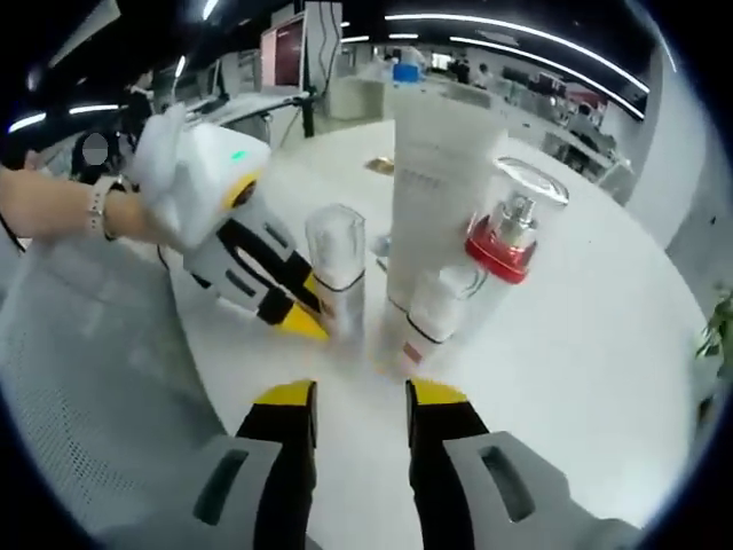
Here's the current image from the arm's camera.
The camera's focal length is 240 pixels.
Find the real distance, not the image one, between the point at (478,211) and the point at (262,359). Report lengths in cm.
About 20.5 centimeters

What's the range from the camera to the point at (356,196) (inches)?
About 14.6 inches

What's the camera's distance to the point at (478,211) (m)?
About 0.113 meters

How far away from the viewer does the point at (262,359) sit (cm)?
About 19.9 centimeters

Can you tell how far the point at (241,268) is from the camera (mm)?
About 160 millimeters

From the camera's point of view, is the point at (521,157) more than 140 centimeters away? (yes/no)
No

